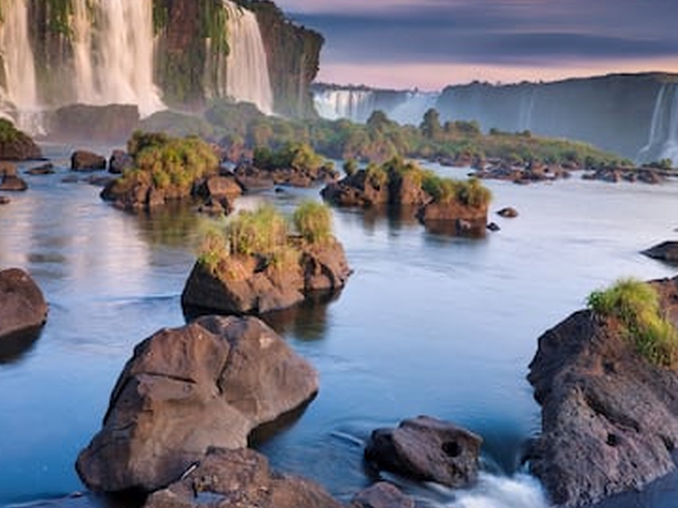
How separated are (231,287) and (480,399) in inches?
280

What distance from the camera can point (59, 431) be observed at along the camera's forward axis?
1100 centimetres

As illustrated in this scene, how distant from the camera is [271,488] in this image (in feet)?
24.3

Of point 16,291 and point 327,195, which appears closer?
point 16,291

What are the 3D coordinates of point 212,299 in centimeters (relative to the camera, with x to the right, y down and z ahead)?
(-315, 109, 1778)

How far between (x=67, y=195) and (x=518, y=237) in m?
23.2

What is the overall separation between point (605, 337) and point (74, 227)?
22221 mm

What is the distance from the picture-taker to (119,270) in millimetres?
21778

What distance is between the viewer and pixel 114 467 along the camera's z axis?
901 cm

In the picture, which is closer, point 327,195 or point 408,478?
point 408,478

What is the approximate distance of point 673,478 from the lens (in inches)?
395

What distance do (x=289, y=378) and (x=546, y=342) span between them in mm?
5317

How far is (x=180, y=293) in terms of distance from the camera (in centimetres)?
1925

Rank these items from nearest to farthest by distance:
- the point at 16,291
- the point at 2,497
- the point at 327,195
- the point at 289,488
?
the point at 289,488 < the point at 2,497 < the point at 16,291 < the point at 327,195

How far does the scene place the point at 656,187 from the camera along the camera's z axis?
62.9 metres

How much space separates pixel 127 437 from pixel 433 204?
2947cm

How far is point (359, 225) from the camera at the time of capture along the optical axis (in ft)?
110

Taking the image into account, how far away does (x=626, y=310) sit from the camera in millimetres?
12962

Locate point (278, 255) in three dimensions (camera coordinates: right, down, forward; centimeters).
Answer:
(-163, 1, 1918)

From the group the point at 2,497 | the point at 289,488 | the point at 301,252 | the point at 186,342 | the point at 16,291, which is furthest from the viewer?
the point at 301,252

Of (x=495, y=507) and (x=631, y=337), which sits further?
(x=631, y=337)

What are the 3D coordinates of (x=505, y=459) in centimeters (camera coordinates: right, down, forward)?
(243, 298, 1072)

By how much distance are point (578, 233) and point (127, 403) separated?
29768mm
